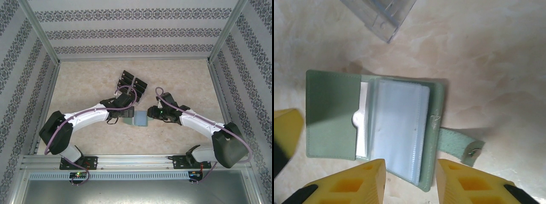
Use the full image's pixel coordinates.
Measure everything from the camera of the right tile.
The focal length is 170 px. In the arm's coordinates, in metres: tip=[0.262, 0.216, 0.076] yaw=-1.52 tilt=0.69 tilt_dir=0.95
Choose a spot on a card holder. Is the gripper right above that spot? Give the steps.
Card holder: pixel (375, 127)
Where the gripper would land: (451, 140)
Offset right in the picture ≈ -0.091 m
Offset up in the picture ≈ 0.004 m
Picture right, in the arm's axes = (cos(yaw), sin(yaw)) = (cos(-1.52), sin(-1.52)) = (0.051, -0.999)
Picture up, in the arm's axes = (-sin(yaw), cos(yaw)) = (0.999, 0.051)
Move = offset right · picture right + offset up · picture up = -0.091 · (0.051, -0.999) + 0.004 · (0.999, 0.051) = (-0.001, 0.091) m
Goal = tip + move = (0.262, 0.216) + (-0.001, 0.091) = (0.261, 0.307) m
Length of the move = √((-0.001)² + 0.091²) = 0.091 m
Lined up (within 0.02 m)? 0.091 ≥ 0.02, so no
